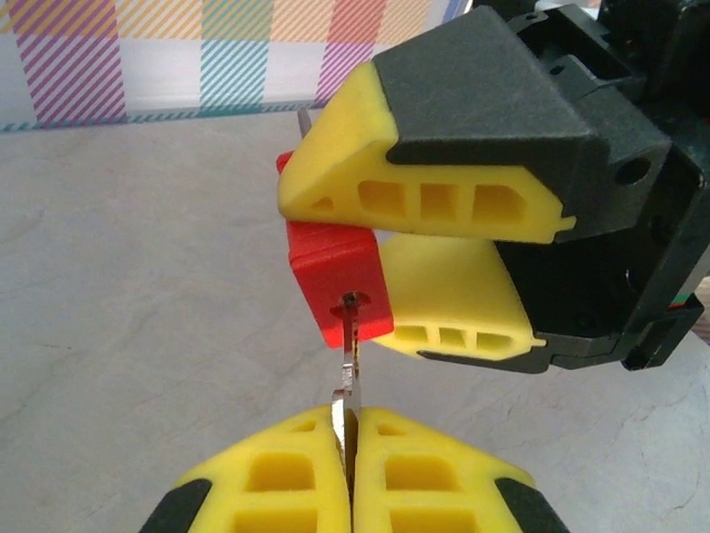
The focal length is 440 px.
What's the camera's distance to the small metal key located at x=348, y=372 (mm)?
92

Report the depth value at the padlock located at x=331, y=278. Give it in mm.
101

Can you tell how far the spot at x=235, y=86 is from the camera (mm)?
556

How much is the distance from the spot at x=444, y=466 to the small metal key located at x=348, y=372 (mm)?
29

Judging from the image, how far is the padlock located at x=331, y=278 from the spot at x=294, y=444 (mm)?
39

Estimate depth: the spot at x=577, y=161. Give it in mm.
72

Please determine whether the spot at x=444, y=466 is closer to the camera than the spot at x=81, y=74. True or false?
True.

